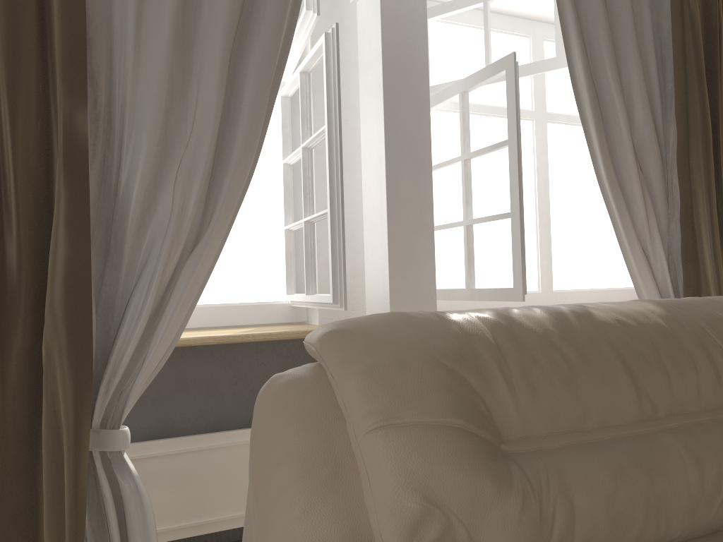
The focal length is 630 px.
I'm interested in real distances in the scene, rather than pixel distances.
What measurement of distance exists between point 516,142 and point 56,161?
1.53 metres

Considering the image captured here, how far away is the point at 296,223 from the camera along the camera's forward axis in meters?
2.39

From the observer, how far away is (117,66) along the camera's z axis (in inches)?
62.2

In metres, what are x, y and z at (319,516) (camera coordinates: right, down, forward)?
(-0.07, 0.39, 1.00)

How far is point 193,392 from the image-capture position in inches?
91.6

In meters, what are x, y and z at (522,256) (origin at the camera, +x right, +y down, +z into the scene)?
(0.59, -0.05, 2.27)

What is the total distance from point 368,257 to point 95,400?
45.5 inches

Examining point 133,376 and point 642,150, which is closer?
point 133,376

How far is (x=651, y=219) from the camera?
2344 millimetres

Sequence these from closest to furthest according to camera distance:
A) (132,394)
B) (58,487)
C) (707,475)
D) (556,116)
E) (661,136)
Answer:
(707,475), (58,487), (132,394), (661,136), (556,116)

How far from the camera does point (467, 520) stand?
97 centimetres

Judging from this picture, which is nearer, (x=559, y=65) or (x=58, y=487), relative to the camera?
(x=58, y=487)

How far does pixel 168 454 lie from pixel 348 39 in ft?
5.88

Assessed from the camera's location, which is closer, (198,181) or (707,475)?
(707,475)

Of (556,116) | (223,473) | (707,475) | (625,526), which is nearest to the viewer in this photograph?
(625,526)

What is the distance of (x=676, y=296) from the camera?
2404 millimetres

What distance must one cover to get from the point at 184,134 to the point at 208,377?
1026 mm

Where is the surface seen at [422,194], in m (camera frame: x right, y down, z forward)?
(0.23, -0.29, 2.35)

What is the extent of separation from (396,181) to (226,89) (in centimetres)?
79

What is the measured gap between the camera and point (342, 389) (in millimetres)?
1093

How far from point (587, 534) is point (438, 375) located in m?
0.35

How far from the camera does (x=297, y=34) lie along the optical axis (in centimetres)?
217

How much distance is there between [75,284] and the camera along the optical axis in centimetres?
145
